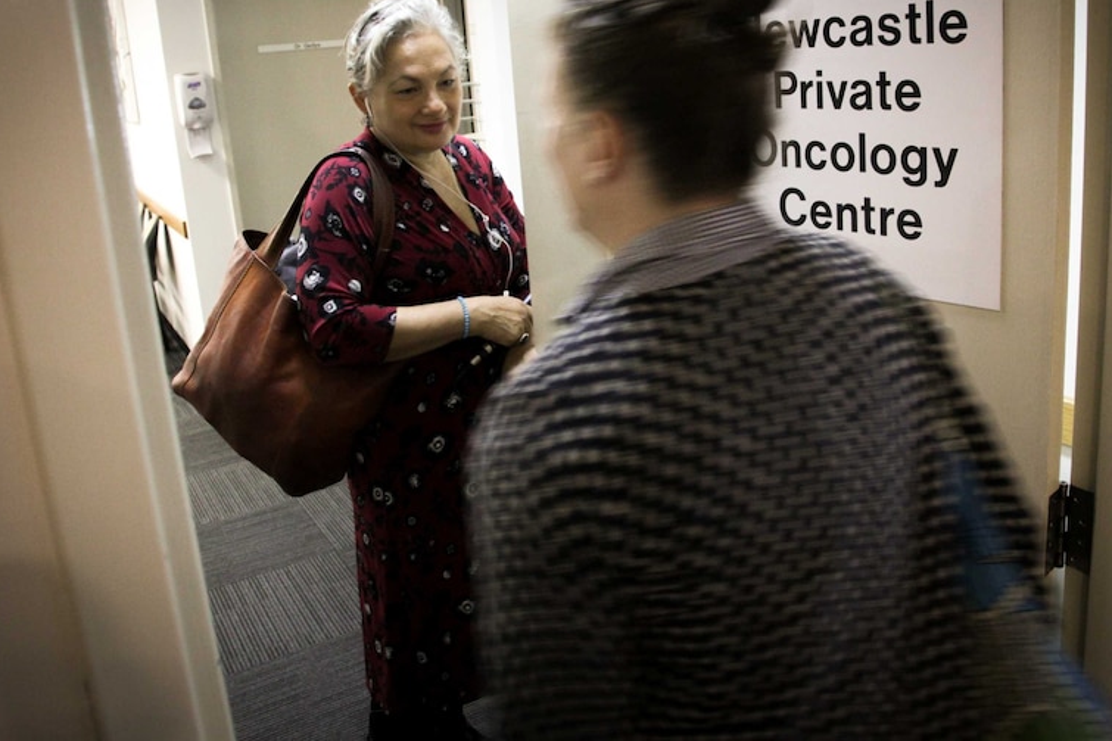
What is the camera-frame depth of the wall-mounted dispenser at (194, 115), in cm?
475.0
